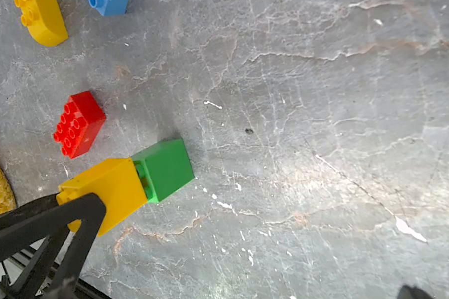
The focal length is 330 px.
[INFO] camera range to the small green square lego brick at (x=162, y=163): 241mm
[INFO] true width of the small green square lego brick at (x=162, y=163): 39mm
